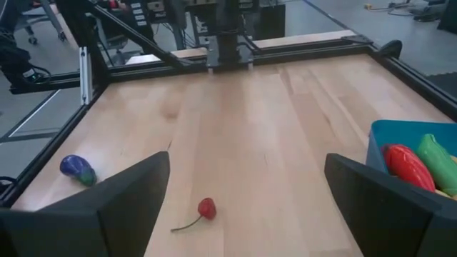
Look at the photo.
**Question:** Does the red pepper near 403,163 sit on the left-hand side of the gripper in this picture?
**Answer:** No

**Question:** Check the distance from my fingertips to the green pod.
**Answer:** 28.0 cm

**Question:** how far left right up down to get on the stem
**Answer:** Left: 7.8 cm, then down: 16.7 cm

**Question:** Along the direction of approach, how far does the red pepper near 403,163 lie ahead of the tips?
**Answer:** 12.6 cm

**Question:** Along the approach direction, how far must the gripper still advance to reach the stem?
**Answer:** 13.0 cm

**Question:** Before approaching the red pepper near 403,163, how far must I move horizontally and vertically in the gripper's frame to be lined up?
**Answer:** Right: 18.3 cm, then down: 7.0 cm

